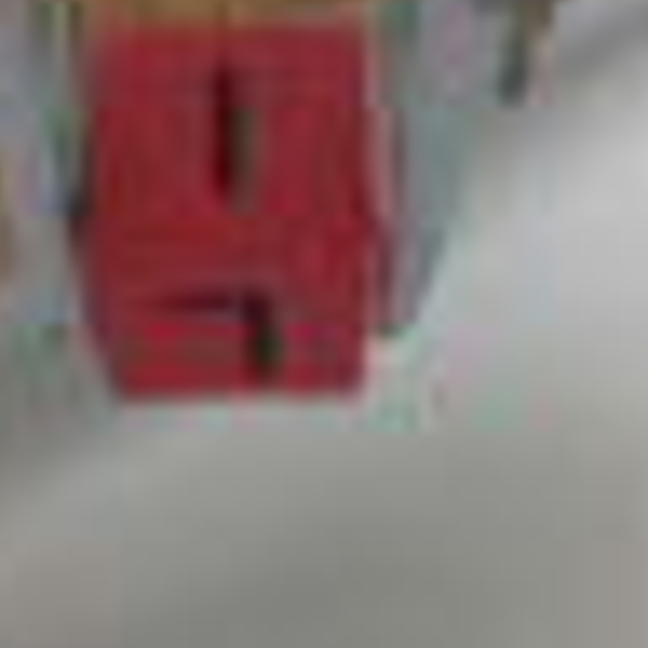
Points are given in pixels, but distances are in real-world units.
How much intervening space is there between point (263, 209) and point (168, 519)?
17.4 cm

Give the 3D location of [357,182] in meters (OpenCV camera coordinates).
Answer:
(0.004, -0.019, 0.188)

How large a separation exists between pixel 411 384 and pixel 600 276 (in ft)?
0.190

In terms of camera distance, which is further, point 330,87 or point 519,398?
point 519,398

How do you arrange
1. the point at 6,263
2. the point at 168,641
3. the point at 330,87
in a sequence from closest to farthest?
the point at 330,87 < the point at 6,263 < the point at 168,641

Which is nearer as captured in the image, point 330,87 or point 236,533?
point 330,87

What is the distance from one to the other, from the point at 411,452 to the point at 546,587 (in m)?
0.045

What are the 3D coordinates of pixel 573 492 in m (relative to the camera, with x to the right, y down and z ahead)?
(0.061, 0.041, 0.355)

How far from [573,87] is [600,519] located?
116 millimetres

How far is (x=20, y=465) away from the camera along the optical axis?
0.345 m

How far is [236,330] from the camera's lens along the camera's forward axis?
20.6 centimetres

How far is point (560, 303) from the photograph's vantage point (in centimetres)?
36.9

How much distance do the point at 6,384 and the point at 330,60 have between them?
179mm

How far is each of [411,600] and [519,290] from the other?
84 mm

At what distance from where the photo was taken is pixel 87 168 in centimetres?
18.7

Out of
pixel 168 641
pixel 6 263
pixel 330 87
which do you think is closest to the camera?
pixel 330 87

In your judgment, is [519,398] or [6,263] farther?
[519,398]

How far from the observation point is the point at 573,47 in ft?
1.266

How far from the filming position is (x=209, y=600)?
0.342 metres

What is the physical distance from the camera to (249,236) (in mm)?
185

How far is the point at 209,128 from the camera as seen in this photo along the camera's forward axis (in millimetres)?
190

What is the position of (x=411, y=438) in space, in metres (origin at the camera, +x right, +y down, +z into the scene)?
(0.022, 0.029, 0.357)

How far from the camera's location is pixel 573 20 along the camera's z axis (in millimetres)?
372
